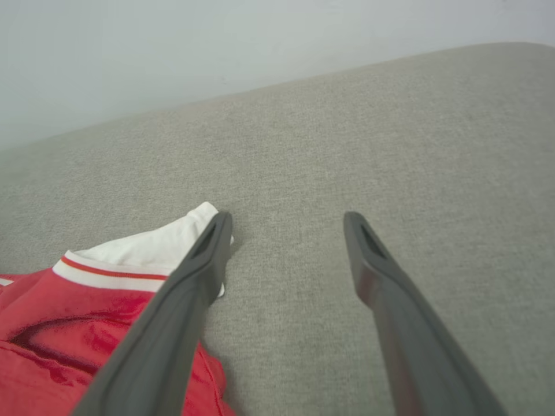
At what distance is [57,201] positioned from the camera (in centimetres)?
30.8

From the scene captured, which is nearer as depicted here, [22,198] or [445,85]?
[445,85]

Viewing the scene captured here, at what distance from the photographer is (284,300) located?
18.7cm

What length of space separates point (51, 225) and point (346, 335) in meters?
0.302

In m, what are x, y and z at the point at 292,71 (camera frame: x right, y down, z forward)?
(0.027, -0.244, 0.499)

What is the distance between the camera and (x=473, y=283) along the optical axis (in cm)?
16.8

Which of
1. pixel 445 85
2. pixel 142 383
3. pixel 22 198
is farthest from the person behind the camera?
pixel 22 198

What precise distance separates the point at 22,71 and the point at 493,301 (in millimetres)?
757

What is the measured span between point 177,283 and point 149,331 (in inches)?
0.61

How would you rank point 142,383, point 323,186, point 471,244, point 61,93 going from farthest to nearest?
point 61,93
point 323,186
point 471,244
point 142,383

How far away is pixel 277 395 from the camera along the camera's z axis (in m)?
0.160

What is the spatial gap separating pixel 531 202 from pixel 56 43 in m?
0.678

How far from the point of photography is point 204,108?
0.369 meters

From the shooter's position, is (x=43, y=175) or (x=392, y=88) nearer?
(x=392, y=88)

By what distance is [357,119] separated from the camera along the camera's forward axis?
0.273 m

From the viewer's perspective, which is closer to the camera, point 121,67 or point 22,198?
point 22,198

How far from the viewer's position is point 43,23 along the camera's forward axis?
442 mm

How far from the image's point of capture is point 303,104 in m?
0.314

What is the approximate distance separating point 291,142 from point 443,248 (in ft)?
0.528

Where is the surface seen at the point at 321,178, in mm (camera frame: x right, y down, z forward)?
(37, -25, 237)

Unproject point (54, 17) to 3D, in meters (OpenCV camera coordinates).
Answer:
(-0.357, -0.304, 0.435)

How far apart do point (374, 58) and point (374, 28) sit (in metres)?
0.048

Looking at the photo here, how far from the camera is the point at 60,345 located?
185 mm
